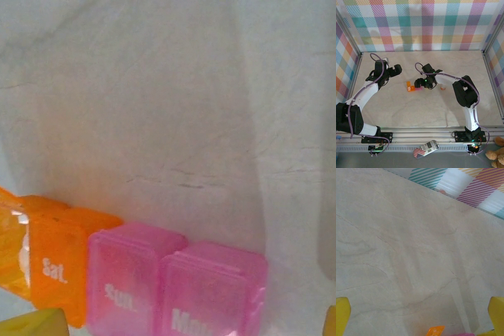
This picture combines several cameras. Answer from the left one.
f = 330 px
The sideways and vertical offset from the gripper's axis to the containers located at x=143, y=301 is 1.5 centimeters to the left and 0.3 centimeters up.
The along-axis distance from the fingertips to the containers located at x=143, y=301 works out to 0.6 centimeters.
